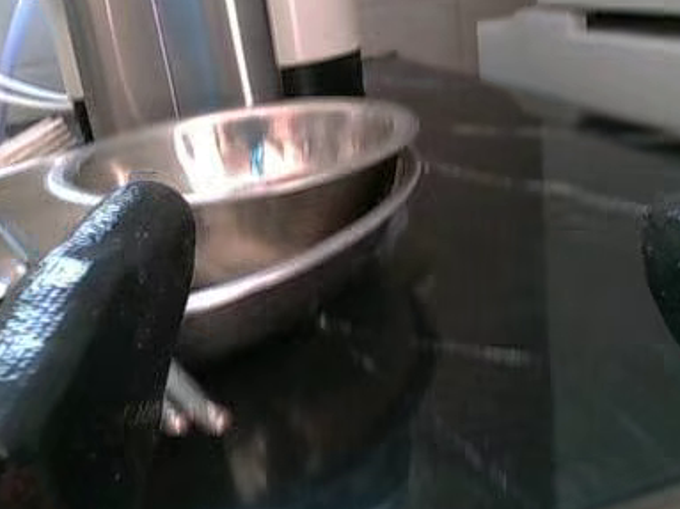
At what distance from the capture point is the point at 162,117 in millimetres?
382

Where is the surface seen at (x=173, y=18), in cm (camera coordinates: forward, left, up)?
(36.2, 8.7, 12.4)

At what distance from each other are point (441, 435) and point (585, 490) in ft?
0.106

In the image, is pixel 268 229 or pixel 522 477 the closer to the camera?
pixel 522 477

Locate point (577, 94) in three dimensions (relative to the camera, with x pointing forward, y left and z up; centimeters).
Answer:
(48.6, -16.4, 11.1)

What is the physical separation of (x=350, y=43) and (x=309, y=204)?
0.340 meters

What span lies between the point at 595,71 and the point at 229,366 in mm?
370

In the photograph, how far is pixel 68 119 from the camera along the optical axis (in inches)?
18.50

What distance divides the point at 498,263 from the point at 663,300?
0.142 m

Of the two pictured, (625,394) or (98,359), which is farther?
(625,394)

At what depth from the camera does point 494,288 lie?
0.733 feet

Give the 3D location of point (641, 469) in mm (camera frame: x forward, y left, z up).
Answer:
(149, -61, -43)

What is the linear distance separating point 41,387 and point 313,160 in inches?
9.07

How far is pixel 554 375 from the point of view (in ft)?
0.594

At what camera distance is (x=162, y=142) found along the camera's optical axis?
29.4 centimetres

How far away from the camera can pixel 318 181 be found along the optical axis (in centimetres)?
20.6

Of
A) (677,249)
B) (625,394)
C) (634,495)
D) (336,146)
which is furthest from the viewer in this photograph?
(336,146)

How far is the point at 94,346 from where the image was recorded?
6.7 cm

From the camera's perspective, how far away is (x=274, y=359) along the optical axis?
0.638 ft

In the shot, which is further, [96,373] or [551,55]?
[551,55]

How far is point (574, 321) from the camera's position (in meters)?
0.203

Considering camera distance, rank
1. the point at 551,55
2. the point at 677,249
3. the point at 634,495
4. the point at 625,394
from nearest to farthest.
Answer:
the point at 677,249, the point at 634,495, the point at 625,394, the point at 551,55

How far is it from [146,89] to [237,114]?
0.309ft
